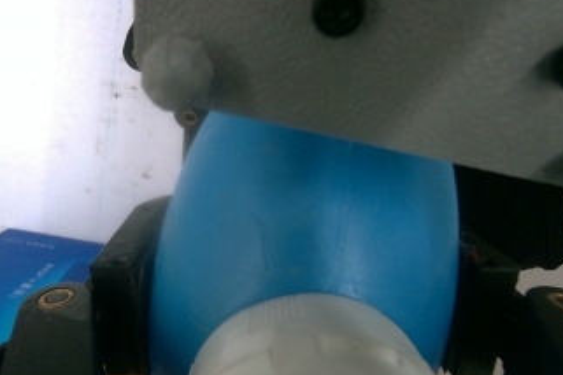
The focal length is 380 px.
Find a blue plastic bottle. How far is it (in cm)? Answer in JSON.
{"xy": [309, 212], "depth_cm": 6.7}
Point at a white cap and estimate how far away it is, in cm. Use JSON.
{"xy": [309, 351], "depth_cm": 5.2}
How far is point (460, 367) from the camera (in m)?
0.078
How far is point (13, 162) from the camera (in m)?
0.356
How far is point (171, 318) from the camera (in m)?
0.075
